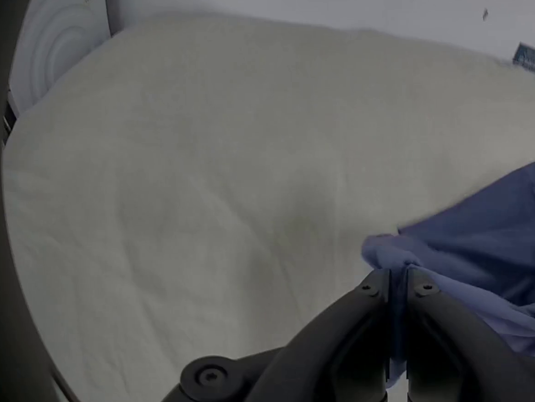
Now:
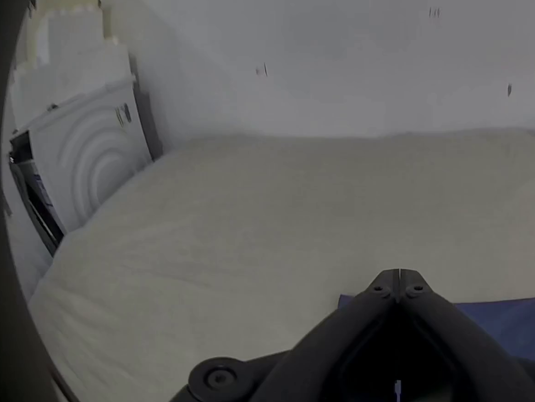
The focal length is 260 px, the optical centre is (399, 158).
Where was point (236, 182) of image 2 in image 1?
[190, 50]
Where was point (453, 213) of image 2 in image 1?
[397, 103]
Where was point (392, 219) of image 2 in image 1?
[335, 96]
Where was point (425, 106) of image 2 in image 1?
[396, 9]
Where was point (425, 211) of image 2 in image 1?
[370, 95]
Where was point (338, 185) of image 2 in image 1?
[289, 60]
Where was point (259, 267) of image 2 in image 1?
[193, 123]
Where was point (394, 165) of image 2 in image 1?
[350, 53]
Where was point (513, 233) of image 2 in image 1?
[453, 134]
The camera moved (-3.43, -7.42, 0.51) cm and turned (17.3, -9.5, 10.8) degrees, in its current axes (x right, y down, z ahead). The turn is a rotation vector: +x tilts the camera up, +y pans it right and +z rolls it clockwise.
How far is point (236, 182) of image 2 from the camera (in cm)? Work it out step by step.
Same point in image 1: (190, 50)
Lens distortion: too large to triangulate
Depth ~ 61.1 cm
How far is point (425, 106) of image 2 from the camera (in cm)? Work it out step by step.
Same point in image 1: (396, 9)
Lens distortion: too large to triangulate
Depth ~ 98.1 cm
